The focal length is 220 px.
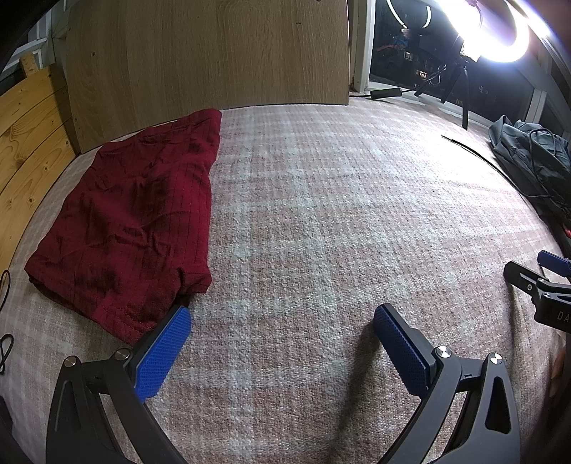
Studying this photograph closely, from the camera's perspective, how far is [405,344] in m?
0.074

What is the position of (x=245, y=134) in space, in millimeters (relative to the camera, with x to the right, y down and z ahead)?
(-47, -134, 252)

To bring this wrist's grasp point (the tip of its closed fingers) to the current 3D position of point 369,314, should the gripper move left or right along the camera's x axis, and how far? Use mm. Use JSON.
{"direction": "right", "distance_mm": 51}

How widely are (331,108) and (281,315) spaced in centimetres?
33.3

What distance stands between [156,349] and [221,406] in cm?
5.0

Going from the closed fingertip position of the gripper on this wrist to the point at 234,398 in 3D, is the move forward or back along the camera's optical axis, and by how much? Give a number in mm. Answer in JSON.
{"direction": "back", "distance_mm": 39}

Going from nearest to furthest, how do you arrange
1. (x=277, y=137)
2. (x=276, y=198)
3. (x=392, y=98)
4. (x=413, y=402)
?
(x=413, y=402)
(x=276, y=198)
(x=277, y=137)
(x=392, y=98)

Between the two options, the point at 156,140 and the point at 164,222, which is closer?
the point at 164,222

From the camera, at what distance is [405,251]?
5.61 inches

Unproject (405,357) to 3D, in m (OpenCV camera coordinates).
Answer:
(0.051, 0.049, 0.071)

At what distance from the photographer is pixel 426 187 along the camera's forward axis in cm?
18.7

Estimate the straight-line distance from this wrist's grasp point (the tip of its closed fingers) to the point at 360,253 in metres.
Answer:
0.061

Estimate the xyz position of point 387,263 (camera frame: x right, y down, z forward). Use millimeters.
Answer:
(71, 16, 137)

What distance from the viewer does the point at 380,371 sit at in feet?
0.317

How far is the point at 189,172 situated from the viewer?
17.1cm

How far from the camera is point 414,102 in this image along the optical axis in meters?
0.387

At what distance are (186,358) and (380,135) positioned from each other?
317 millimetres

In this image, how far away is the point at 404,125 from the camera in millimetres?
286

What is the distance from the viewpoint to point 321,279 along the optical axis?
13.3 cm

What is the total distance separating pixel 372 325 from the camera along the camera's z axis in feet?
0.372

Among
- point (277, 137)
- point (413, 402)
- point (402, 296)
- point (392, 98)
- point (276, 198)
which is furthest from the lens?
point (392, 98)

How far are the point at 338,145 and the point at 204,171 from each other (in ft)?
0.491

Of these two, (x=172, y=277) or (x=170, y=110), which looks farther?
(x=170, y=110)

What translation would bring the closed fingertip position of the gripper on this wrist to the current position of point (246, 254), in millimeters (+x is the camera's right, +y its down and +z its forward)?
(-24, -25, 15)

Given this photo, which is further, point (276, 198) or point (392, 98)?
point (392, 98)

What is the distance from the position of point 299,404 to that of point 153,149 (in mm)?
286

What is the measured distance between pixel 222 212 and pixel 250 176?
0.049 meters
